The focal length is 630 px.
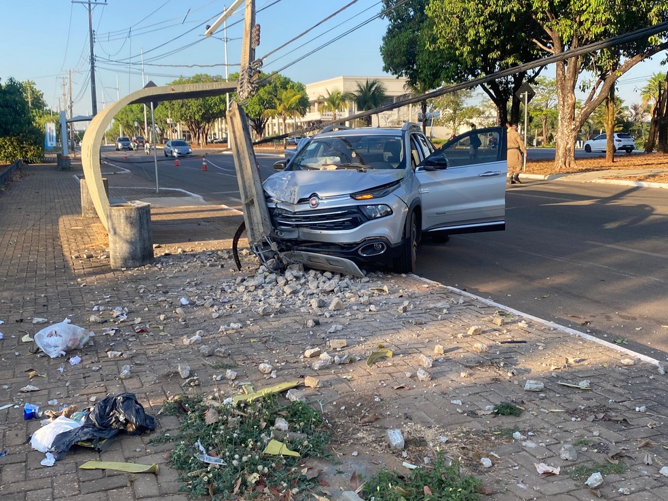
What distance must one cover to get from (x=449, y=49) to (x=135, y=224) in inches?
821

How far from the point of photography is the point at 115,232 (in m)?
9.01

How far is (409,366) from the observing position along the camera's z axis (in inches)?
203

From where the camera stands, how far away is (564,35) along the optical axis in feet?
73.4

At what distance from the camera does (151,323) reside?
642cm

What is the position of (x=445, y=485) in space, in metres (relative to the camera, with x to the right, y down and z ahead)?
(0.60, 1.26, 3.38)

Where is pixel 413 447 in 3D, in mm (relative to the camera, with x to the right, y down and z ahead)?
(487, 1210, 3863)

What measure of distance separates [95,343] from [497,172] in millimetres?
6089

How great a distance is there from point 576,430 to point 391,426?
3.90ft

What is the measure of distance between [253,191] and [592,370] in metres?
4.91

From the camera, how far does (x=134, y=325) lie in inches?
250

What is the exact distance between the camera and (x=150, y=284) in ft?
26.6

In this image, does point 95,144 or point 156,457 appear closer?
point 156,457

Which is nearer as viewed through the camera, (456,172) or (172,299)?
(172,299)

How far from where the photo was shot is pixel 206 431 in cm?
400

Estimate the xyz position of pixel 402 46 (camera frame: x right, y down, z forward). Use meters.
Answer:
(3.48, -10.39, 31.97)

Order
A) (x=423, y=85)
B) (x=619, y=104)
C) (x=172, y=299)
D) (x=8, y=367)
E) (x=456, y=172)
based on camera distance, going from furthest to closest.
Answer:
1. (x=619, y=104)
2. (x=423, y=85)
3. (x=456, y=172)
4. (x=172, y=299)
5. (x=8, y=367)

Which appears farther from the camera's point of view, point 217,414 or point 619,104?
point 619,104

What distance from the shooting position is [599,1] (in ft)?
65.4

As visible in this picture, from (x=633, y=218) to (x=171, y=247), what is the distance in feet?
30.4

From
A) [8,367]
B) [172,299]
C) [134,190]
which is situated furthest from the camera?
[134,190]

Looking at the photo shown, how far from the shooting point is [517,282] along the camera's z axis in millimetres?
8242

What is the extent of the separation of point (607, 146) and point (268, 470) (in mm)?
30457
